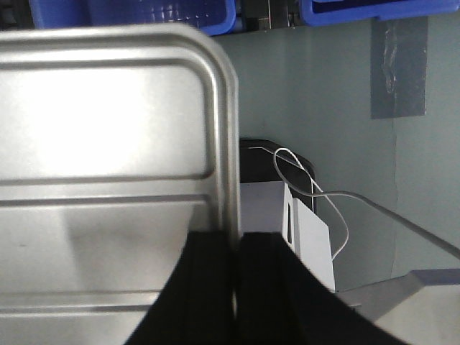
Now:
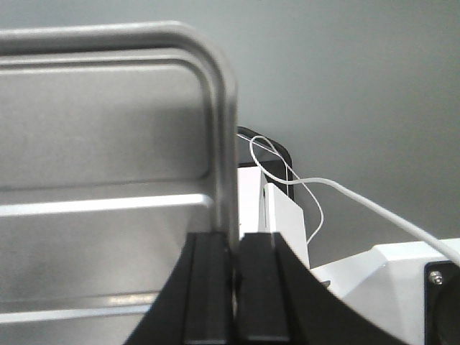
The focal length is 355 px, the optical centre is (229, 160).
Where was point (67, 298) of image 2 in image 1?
[129, 294]
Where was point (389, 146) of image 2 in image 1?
[417, 162]
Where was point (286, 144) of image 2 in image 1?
[311, 157]
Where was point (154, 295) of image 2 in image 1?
hidden
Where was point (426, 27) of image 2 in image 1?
out of view
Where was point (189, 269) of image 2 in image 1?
on the gripper
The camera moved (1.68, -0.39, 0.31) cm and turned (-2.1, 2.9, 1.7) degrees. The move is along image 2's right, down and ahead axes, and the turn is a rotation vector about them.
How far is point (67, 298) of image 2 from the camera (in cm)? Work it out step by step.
Match in image 1: (129, 294)
Lens distortion: small
With the camera's turn undone = (129, 294) rotated by (2.1, -2.9, -1.7) degrees = (115, 284)
Disparity in x = 115 − 67 = 48 px
Pixels from centre = 115 − 229 = -114 px
Depth = (focal length × move right − pixels from centre × move ahead) / disparity = (355 × 1.68 − (-114) × 0.31) / 48 = (596.4 − (-35.34)) / 48 = 631.74 / 48 = 13.2 cm
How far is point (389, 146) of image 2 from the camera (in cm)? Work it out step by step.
Match in image 1: (417, 162)
Lens distortion: small
With the camera's turn undone = (417, 162) rotated by (2.1, -2.9, -1.7) degrees = (394, 144)
Disparity in x = 394 − 389 = 5 px, too small to triangulate
Depth by eye ≈ 97.9 cm
